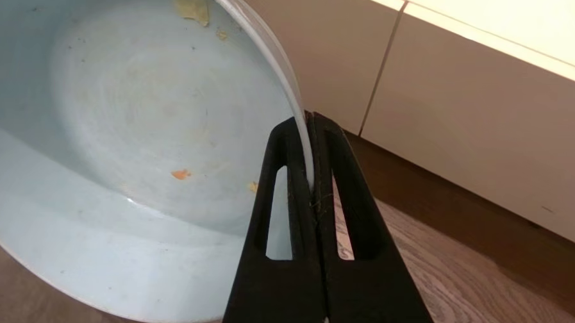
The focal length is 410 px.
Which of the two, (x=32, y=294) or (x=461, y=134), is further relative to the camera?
(x=32, y=294)

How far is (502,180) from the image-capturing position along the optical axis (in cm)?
61.0

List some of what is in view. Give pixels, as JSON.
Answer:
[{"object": "dish", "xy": [104, 125]}]

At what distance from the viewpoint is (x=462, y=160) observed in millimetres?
621

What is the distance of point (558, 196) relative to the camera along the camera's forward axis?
57.6 cm

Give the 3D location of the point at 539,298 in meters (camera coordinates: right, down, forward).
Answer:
(0.429, 0.234, 0.721)

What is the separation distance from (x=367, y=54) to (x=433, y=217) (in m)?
0.38

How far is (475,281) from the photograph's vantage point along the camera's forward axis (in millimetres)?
730

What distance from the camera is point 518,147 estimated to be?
53.3cm

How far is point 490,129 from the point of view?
1.753ft

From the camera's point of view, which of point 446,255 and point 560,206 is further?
point 446,255

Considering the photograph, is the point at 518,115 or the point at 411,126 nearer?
the point at 518,115

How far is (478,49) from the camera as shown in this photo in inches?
17.43

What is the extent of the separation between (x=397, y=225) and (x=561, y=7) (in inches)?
17.18

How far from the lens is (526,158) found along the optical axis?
545mm

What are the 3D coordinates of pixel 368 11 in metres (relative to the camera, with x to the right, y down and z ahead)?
(0.094, -0.175, 0.477)

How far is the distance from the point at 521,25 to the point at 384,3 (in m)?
0.15
